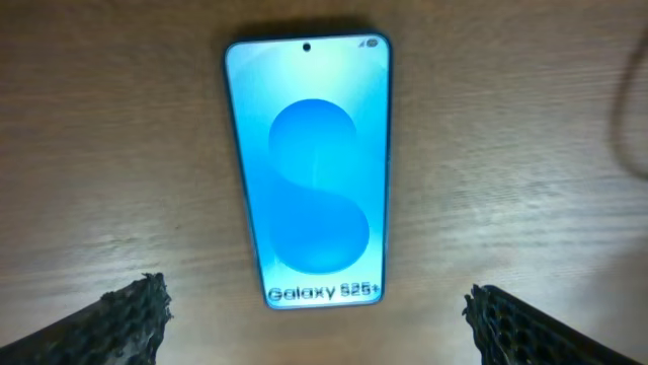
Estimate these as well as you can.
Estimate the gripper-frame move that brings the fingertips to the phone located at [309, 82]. 0.7 centimeters to the left, 4.7 centimeters up, 8.8 centimeters forward.
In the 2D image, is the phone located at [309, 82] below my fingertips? No.
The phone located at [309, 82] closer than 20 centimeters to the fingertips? Yes.
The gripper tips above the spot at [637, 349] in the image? Yes.
